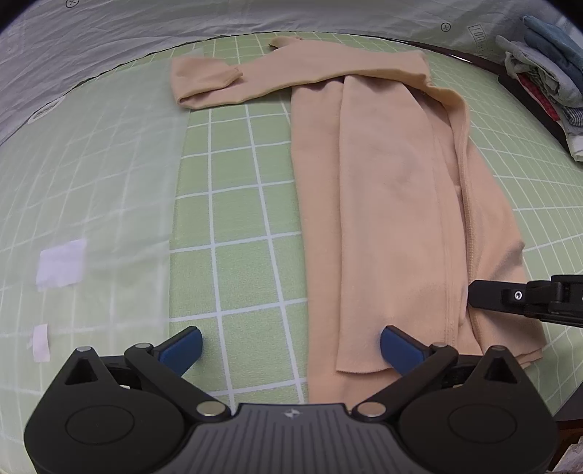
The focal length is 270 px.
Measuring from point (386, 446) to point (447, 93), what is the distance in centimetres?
32.8

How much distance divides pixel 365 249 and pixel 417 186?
0.075m

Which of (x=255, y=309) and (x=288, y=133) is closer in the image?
(x=255, y=309)

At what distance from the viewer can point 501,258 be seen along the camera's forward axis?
0.177m

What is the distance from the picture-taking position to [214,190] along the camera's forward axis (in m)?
0.195

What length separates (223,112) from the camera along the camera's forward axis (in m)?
0.242

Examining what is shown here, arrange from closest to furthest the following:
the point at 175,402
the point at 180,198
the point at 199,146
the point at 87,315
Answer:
1. the point at 175,402
2. the point at 87,315
3. the point at 180,198
4. the point at 199,146

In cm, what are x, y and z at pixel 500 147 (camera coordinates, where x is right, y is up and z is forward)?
(28.4, 16.2, 26.3)

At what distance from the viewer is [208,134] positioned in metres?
0.224

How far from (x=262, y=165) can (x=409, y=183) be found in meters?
0.117

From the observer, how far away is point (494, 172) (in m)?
0.235

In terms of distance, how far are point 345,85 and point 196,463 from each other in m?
0.294

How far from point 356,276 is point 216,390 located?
0.344 ft

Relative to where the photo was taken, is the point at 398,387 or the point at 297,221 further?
the point at 297,221

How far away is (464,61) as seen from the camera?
442 millimetres

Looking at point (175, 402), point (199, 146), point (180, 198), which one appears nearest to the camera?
point (175, 402)

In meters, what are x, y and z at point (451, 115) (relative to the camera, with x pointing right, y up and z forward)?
(0.189, 0.177, 0.244)

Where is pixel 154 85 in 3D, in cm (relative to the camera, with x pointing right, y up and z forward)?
(-18.4, 24.4, 27.4)

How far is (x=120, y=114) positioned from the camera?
0.245 meters

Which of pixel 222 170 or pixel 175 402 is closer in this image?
pixel 175 402

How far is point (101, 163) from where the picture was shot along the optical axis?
0.681 feet

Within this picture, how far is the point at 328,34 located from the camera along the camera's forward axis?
38.9cm

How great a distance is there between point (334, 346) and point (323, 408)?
91 millimetres
